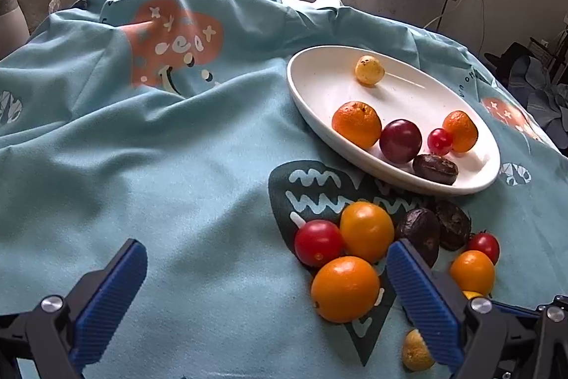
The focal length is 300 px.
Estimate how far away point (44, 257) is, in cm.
14.1
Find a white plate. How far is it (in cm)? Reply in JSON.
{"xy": [321, 81], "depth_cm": 33.8}
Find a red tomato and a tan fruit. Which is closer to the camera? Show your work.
Red tomato: pixel (319, 239), depth ≈ 17.1 cm
Tan fruit: pixel (415, 353), depth ≈ 12.9 cm
Compare the depths: 12.9 < 17.1
Closer: tan fruit
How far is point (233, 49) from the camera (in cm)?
35.5
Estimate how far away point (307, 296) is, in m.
0.165
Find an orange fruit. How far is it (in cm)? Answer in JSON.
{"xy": [346, 286], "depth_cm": 14.3}
